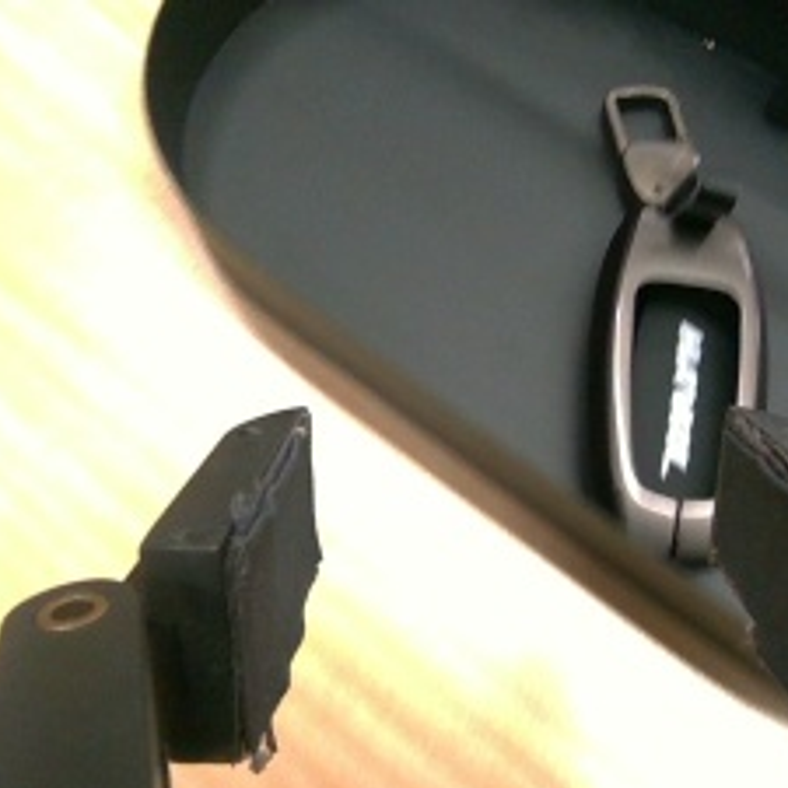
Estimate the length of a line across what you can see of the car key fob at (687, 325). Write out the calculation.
Real span ≈ 3.7 cm
Edges: (600, 325), (761, 325)
Apparent span = 761 − 600 = 161 px
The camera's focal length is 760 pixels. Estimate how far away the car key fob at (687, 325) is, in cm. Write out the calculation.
Depth = focal length × real span / apparent span = 760 × 3.7 / 161 = 17.5 cm
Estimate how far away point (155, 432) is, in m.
0.185
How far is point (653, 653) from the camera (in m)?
0.168
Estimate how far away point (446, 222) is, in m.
0.207
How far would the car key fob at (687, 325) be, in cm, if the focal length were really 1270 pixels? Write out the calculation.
Depth = focal length × real span / apparent span = 1270 × 3.7 / 161 = 29.2 cm
